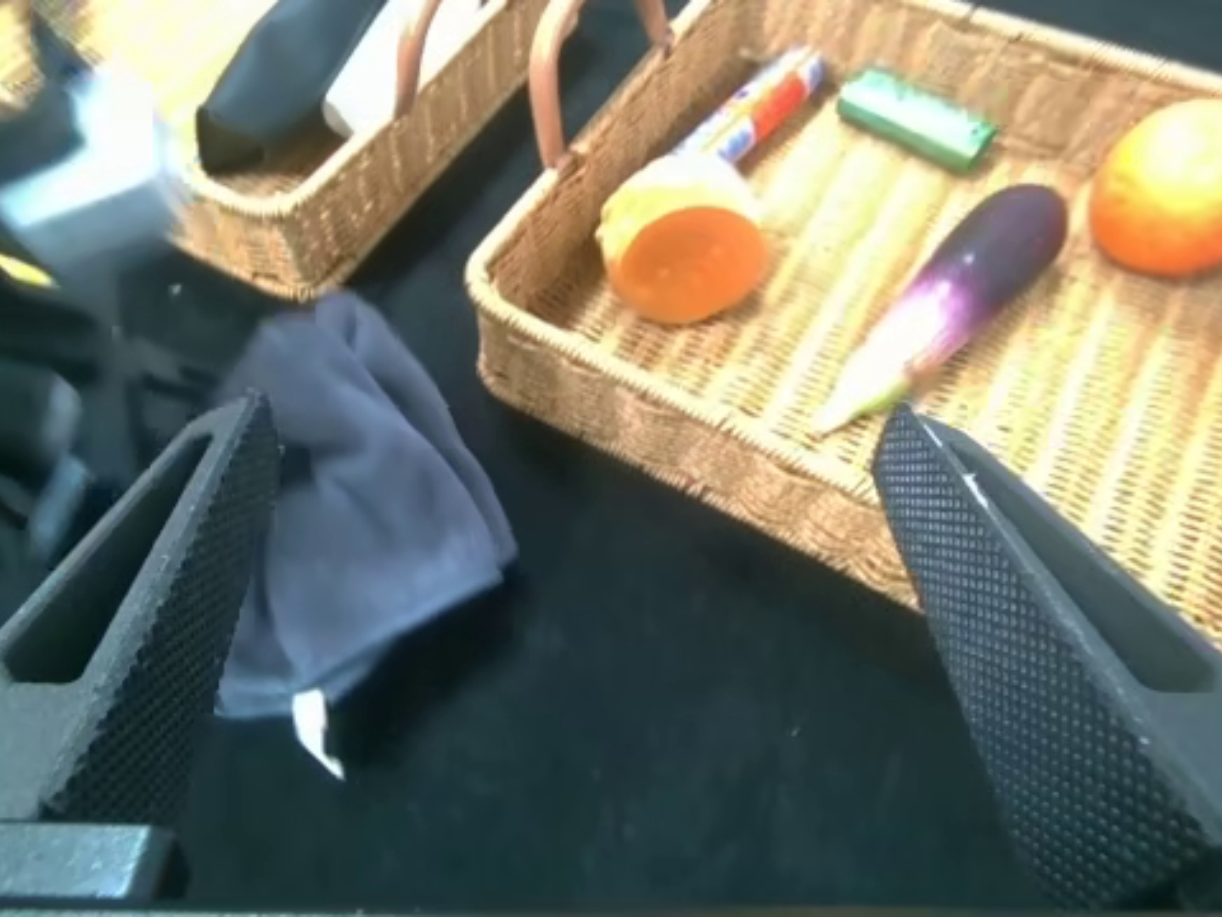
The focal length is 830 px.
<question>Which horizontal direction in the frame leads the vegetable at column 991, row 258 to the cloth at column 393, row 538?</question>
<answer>Left.</answer>
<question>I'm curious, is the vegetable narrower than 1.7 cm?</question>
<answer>Nope.</answer>
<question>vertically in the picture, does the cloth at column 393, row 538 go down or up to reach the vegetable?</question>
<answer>Up.</answer>
